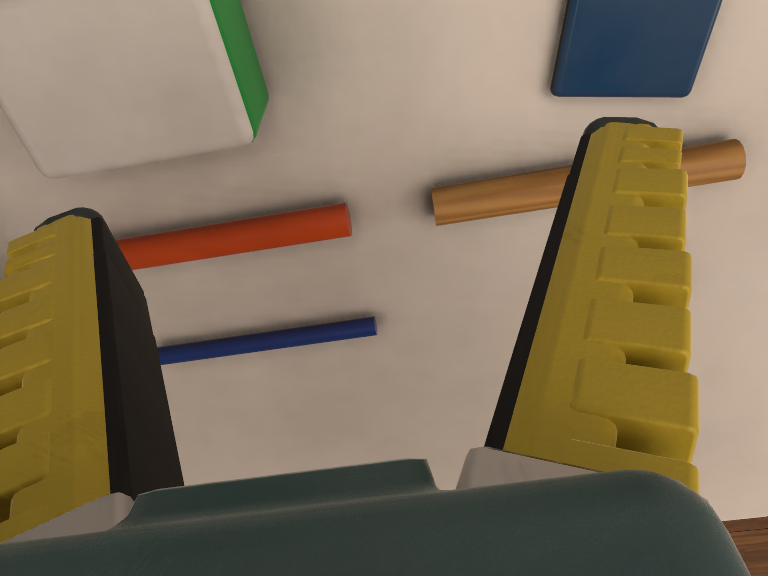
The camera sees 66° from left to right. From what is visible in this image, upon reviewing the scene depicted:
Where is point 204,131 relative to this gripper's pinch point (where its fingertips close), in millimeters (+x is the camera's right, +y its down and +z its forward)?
(-62, -46, 95)

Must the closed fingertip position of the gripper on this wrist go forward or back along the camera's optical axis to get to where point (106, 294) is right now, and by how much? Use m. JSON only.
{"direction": "back", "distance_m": 0.032}

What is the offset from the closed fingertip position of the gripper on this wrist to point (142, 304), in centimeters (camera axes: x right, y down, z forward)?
(-4.8, 2.0, 0.0)

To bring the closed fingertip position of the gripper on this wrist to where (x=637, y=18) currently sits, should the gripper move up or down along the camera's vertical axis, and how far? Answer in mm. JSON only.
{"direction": "up", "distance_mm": 98}

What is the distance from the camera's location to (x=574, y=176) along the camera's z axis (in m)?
0.111

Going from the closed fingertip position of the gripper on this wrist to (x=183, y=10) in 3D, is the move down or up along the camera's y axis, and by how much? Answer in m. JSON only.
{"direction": "up", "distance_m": 0.081}

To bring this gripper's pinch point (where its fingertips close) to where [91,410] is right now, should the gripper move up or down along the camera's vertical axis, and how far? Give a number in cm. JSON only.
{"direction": "down", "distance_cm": 3.4}

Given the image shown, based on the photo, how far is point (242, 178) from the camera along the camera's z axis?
304 mm

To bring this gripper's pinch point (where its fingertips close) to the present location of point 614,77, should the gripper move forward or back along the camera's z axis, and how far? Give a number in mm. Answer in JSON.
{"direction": "forward", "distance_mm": 127}

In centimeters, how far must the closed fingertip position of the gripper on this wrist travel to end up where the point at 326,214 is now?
16.6

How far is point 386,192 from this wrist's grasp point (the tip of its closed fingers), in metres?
0.175

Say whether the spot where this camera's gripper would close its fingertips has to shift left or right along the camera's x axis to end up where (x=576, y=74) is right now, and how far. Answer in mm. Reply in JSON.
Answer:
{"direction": "right", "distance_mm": 96}

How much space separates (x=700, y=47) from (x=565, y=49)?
0.059 meters

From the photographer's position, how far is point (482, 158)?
0.981 feet

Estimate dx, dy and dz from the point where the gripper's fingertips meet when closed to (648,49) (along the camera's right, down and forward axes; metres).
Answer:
(0.126, -0.088, 0.120)

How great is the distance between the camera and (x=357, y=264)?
0.340 meters

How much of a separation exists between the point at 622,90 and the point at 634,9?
0.035 m

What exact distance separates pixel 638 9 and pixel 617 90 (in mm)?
35

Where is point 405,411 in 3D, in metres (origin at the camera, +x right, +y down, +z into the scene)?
(0.015, 0.089, 0.423)

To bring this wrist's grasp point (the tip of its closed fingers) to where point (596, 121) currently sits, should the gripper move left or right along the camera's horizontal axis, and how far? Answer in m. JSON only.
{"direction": "right", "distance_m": 0.054}
